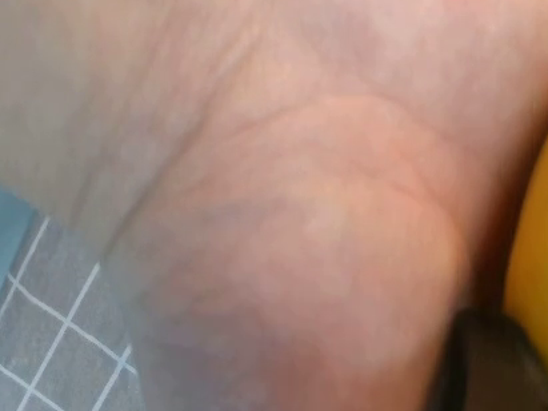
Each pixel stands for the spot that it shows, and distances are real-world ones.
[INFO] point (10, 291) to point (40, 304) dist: 2.4 cm.
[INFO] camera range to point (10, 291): 48.8 cm.
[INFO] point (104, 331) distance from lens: 46.1 cm.
